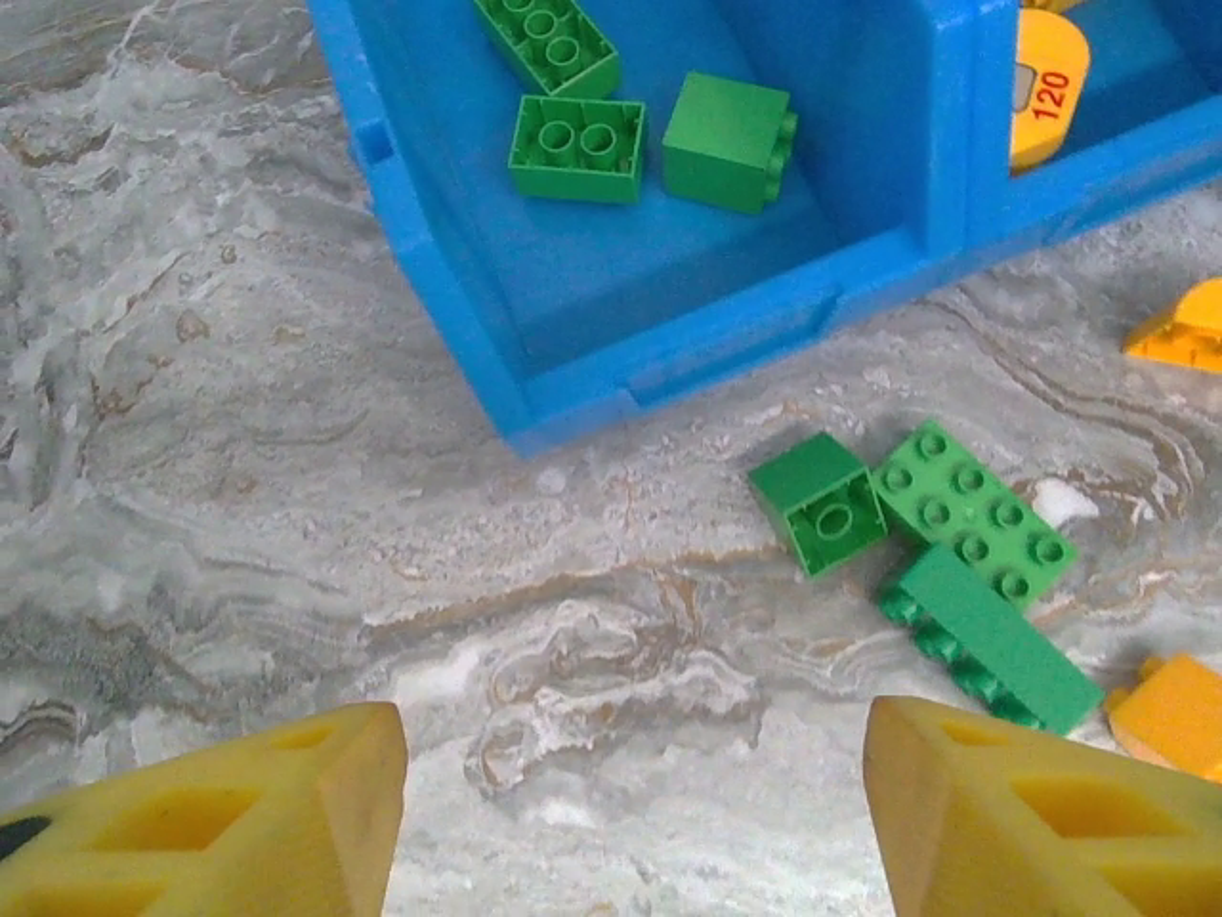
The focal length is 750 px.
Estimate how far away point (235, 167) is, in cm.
32.3
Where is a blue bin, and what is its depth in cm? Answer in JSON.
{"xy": [583, 316], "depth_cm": 28.8}
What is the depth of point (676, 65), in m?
0.307
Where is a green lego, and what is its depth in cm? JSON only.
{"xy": [728, 144], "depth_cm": 26.2}
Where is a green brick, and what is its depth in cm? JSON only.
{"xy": [936, 488], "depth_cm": 24.6}
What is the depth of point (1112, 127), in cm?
28.3
